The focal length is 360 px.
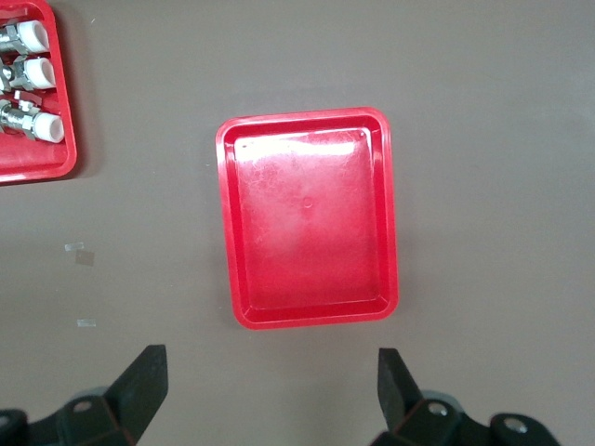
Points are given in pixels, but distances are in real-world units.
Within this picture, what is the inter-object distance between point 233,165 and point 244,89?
4.72 inches

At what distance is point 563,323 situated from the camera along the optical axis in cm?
60.2

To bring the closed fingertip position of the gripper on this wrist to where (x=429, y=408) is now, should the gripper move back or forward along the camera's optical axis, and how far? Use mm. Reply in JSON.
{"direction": "back", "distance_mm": 58}

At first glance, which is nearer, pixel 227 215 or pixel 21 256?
pixel 227 215

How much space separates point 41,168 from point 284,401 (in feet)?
1.81

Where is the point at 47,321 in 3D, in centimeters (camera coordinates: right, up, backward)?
(-42.6, -16.4, -60.3)

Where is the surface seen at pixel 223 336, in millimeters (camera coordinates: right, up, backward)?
(-129, -190, -606)

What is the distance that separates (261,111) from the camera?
56.4 centimetres

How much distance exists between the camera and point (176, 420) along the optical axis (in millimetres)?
623

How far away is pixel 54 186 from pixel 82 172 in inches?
2.06

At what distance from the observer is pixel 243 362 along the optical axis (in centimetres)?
61.1

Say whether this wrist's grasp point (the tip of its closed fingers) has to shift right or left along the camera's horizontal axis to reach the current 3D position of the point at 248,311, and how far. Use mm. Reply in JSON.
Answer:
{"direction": "left", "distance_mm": 72}

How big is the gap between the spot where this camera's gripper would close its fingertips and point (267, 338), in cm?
46.4

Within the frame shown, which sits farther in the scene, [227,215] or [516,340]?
[516,340]

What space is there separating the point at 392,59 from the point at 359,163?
0.17 meters

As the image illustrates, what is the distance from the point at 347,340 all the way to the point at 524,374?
0.31 metres

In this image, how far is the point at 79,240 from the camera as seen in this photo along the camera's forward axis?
58.8 cm

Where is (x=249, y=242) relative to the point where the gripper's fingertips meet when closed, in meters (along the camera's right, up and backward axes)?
(-0.071, 0.030, -0.422)

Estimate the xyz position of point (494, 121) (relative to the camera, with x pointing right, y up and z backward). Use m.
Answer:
(0.307, 0.163, -0.564)

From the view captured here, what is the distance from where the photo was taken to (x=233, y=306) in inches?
22.57

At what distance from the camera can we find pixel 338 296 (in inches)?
23.47

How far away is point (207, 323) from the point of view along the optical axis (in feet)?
1.98

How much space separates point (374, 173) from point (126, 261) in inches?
16.87

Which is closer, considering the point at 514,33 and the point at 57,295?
the point at 514,33

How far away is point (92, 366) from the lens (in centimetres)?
61.2
